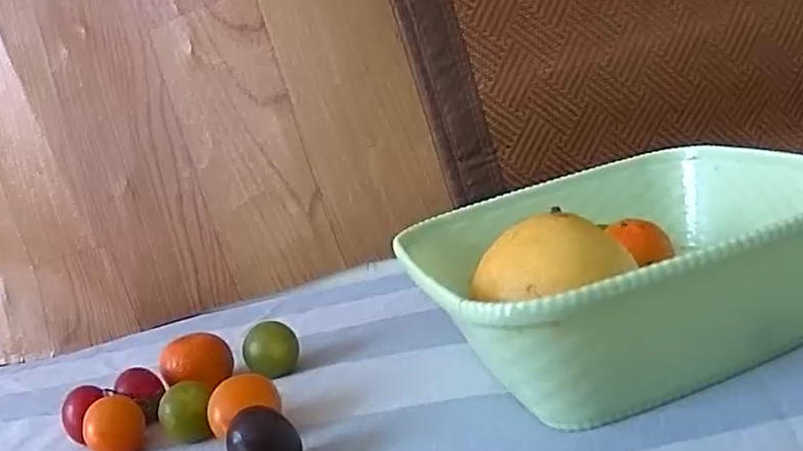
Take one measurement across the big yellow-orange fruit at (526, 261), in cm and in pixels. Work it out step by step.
Physical size ≈ 5.1 cm
Endpoints: (470, 280), (608, 235)
Size in the image = sqrt((608 - 470)^2 + (280 - 235)^2) = 145 px
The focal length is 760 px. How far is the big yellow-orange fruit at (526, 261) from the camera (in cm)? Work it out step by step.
Distance from the camera = focal length * physical size / size in the image = 760 * 5.1 / 145 = 26.7 cm
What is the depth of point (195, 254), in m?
0.576
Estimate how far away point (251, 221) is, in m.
0.561
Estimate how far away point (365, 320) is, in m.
0.430
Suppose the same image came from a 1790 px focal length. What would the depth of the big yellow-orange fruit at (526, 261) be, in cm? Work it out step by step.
Distance from the camera = focal length * physical size / size in the image = 1790 * 5.1 / 145 = 63.0 cm
